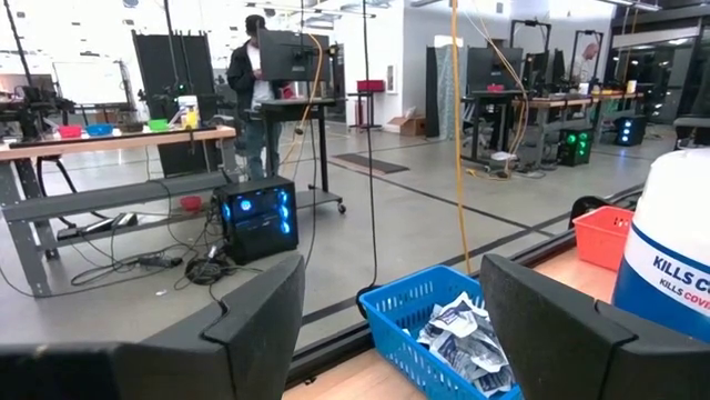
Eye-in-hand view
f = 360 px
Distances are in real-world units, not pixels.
[INFO] the spot at (263, 202) to the spot at (398, 20) straight line: 11.7 ft.
[INFO] the blue tray at (391, 306) depth (from camera): 1.1 ft.
[INFO] nearer item, the spot at (1, 192) vs the spot at (149, 275): The spot at (1, 192).
[INFO] distance from camera to the spot at (263, 202): 6.4 ft.
[INFO] distance between the spot at (88, 27) and the blue tray at (391, 306): 13.8 ft.
[INFO] the spot at (398, 20) range from camera: 14.7 ft.
